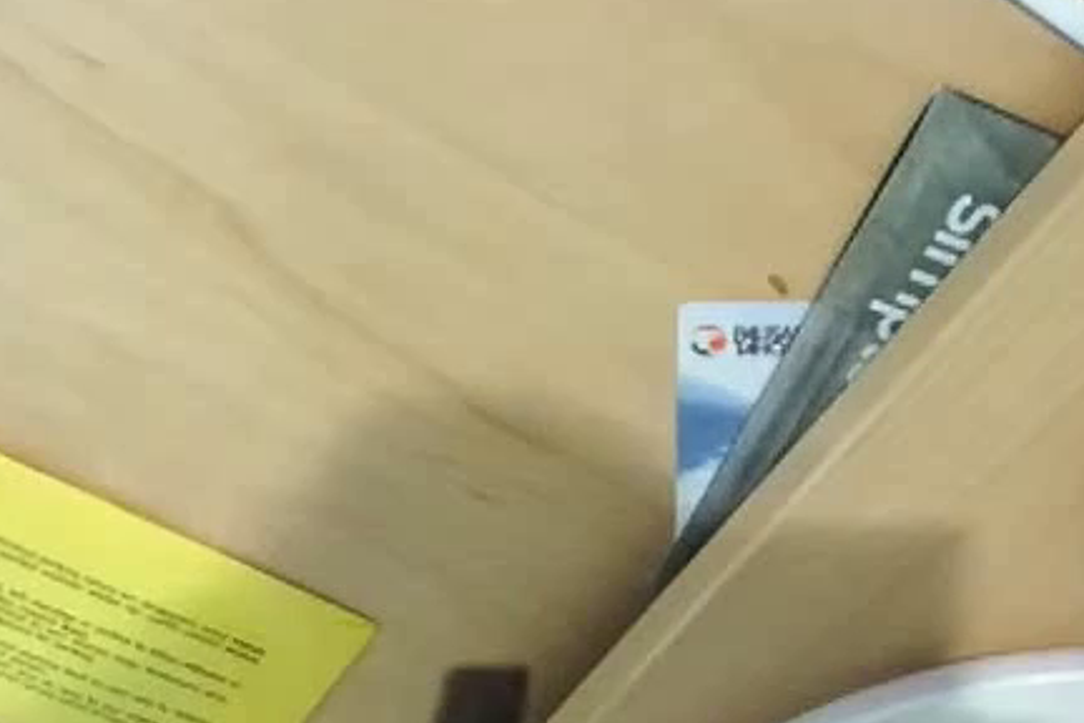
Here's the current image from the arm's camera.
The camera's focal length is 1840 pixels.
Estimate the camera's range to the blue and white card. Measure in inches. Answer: about 17.4 inches
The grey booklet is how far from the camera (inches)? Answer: about 16.1 inches
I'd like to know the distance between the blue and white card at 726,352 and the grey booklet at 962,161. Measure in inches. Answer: about 2.9 inches
